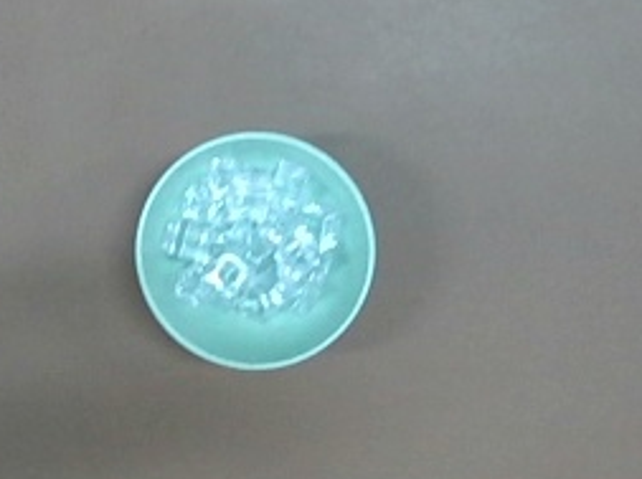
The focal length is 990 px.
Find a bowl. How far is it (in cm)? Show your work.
Location: (277, 338)
Edge pixels: (135, 250), (374, 250)
Span in pixels = 374 - 135 = 239 px
Actual span ≈ 14.1 cm
Depth = focal length × actual span / span in pixels = 990 × 14.1 / 239 = 58.4 cm
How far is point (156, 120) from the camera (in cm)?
59.8
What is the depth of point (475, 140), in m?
0.599
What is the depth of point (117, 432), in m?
0.621
